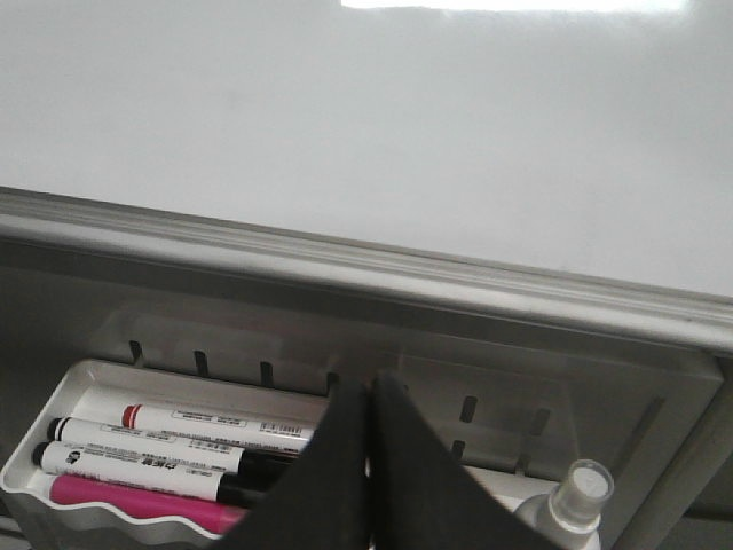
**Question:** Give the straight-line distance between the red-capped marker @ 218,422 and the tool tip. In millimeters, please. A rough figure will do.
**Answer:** 241 millimeters

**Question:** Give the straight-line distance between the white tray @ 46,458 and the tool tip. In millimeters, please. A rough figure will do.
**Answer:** 266 millimeters

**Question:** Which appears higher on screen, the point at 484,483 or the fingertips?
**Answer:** the fingertips

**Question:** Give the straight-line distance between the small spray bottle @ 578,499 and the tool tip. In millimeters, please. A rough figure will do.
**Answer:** 184 millimeters

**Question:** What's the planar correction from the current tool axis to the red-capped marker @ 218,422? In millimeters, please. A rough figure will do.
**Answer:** left by 88 millimeters; down by 134 millimeters

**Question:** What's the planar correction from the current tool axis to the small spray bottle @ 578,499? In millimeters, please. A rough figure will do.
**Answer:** right by 95 millimeters; down by 119 millimeters

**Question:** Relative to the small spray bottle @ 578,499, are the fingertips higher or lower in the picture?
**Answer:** higher

